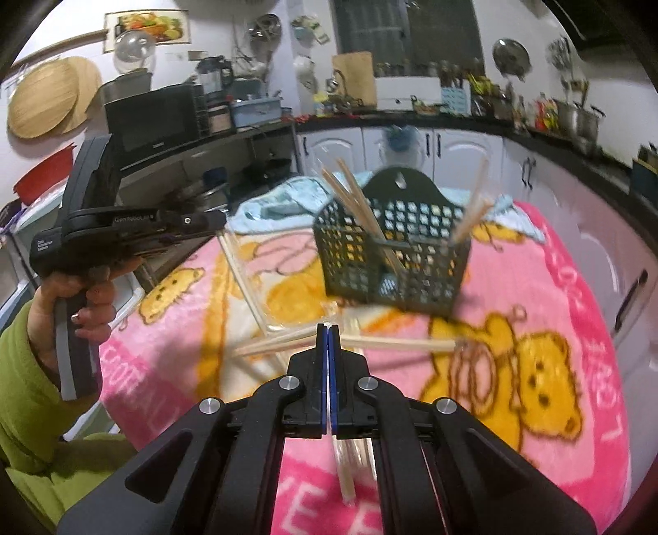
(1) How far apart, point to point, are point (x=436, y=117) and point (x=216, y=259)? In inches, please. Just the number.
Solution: 57.3
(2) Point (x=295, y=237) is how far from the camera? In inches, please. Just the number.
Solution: 19.8
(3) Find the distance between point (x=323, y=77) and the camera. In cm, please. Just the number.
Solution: 159.5
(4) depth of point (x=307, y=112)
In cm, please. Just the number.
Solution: 167.4
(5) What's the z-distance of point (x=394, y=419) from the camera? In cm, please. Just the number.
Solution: 6.2
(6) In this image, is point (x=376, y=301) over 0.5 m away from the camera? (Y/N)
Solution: N
